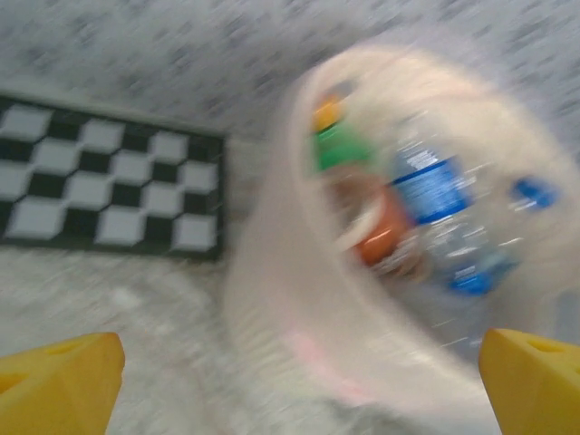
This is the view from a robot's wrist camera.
### Approach-axis distance from fingertips to the bottle near (430,181), please.
19.1 cm.

### left or right to line up w/ the bottle near (430,181)?
Right.

